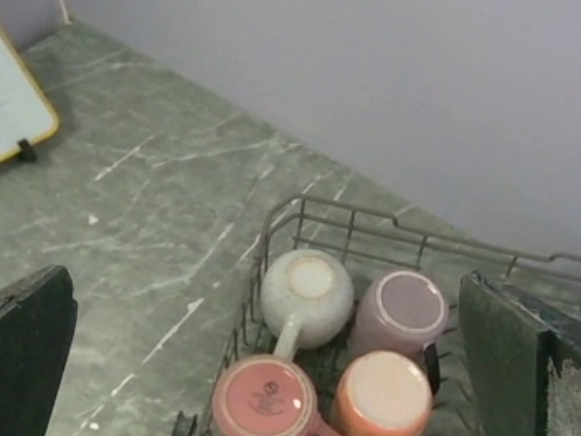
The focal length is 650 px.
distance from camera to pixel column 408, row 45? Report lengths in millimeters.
~686 millimeters
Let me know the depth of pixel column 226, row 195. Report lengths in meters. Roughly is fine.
~0.84 meters
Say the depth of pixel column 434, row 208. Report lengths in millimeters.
~825 millimeters
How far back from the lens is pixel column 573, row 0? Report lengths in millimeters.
~548 millimeters
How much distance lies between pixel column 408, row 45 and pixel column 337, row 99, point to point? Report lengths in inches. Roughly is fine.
~6 inches
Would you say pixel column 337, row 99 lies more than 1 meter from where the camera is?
No
